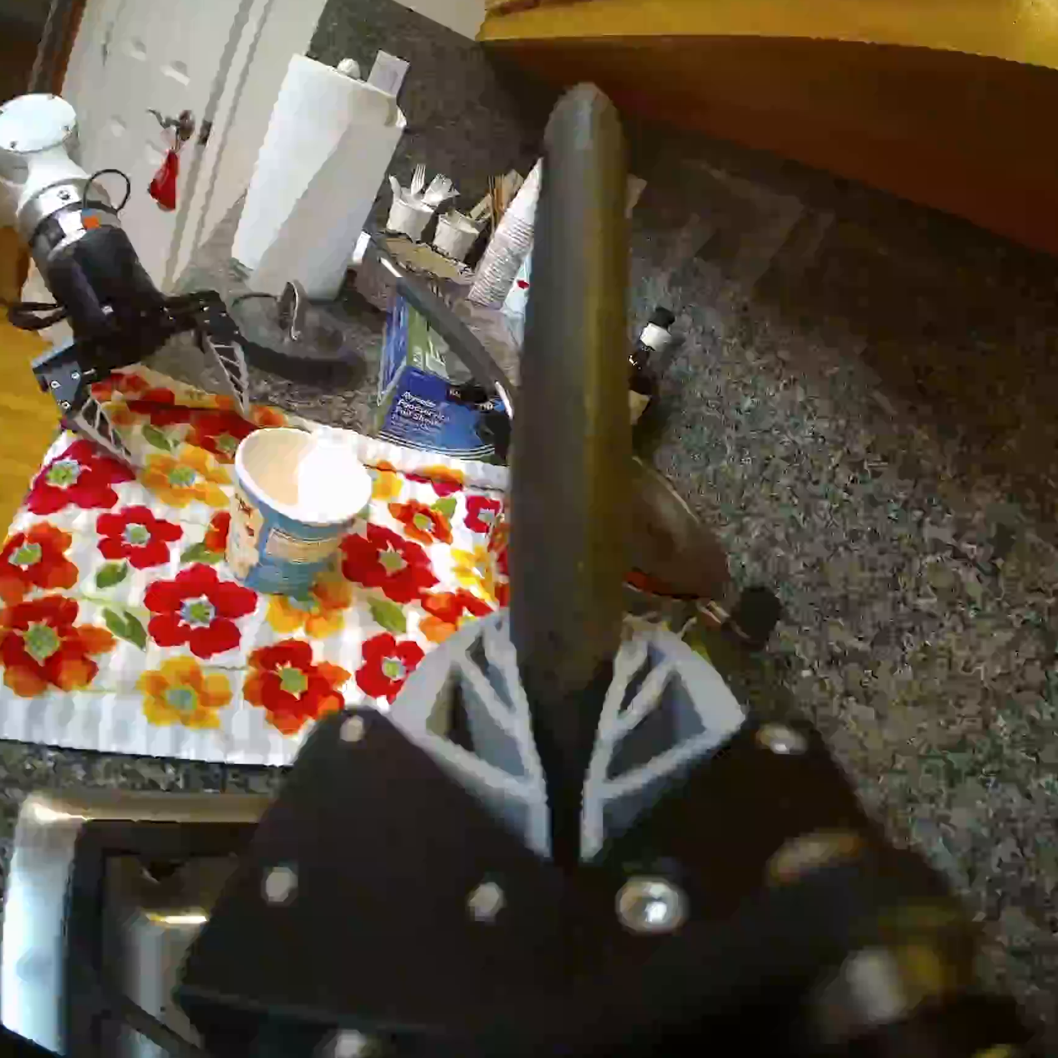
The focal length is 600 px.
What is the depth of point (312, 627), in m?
0.387
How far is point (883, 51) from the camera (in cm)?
28.1
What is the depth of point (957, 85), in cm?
26.3
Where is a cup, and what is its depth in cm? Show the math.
Pixel: (303, 485)
Endpoints: (286, 594), (308, 432)
Apparent size = √((308 - 286)² + (594 - 432)²) = 163 px
Actual size ≈ 11.3 cm
Distance = focal length · actual size / apparent size = 600 · 11.3 / 163 = 41.6 cm
